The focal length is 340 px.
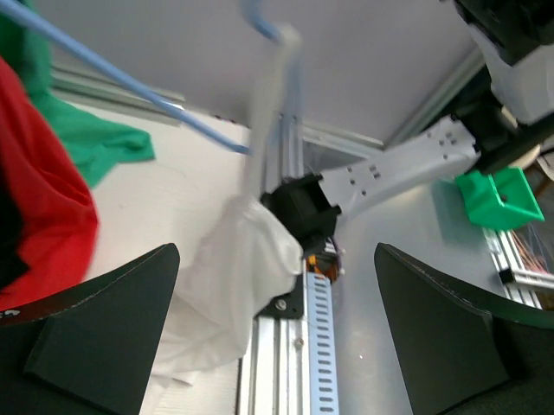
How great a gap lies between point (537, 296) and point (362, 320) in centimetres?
41.7

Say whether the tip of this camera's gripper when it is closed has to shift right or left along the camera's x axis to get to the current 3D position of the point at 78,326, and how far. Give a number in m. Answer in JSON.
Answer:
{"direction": "left", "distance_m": 0.045}

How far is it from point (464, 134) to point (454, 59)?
10.34 inches

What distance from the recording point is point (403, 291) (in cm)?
11.7

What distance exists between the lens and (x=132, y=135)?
0.50 m

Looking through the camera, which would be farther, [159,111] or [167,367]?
[159,111]

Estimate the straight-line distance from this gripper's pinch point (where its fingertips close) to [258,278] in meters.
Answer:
0.20

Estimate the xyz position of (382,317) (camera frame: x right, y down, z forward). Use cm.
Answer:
(15.7, 16.0, 51.6)

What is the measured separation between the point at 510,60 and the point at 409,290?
215 mm

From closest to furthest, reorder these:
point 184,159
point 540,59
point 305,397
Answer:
point 540,59
point 305,397
point 184,159

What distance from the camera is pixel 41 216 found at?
359mm

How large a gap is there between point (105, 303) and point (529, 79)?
37.2 centimetres

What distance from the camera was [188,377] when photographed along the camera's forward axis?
38.0 centimetres

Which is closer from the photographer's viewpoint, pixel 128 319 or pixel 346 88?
pixel 128 319

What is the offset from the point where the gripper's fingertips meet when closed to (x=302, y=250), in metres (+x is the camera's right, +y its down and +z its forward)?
(0.029, 0.026, 0.244)

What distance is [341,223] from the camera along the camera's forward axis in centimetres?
40.3

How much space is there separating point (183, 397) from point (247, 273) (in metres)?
0.17

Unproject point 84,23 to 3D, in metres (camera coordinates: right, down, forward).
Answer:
(-0.292, -0.284, 0.503)

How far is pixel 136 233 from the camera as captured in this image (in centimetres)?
45.0

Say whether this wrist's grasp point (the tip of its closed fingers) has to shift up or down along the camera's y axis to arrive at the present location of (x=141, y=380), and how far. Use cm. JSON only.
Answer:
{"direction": "down", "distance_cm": 3.9}

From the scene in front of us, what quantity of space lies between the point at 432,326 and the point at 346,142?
64.9 centimetres

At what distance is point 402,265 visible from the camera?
119mm

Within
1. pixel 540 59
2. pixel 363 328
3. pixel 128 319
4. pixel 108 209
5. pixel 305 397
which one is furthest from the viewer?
pixel 363 328

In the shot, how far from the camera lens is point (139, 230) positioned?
45.4cm

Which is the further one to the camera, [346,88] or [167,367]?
[346,88]

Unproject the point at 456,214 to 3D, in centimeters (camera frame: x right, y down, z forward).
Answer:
(37.9, 0.4, 72.1)

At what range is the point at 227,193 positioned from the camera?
539 mm
